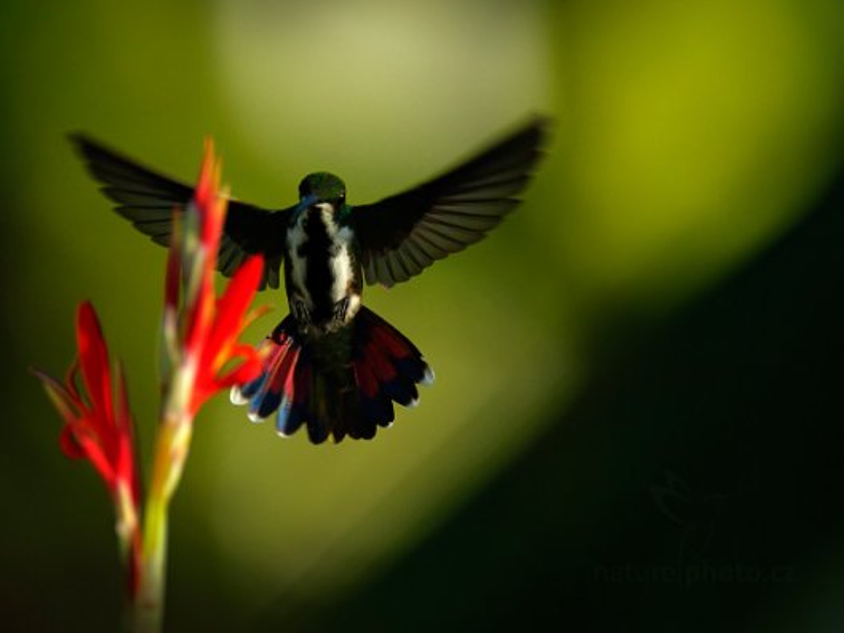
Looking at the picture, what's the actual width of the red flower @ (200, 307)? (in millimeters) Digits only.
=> 22
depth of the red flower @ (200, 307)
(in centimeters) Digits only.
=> 43.8
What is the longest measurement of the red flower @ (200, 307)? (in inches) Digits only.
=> 2.4
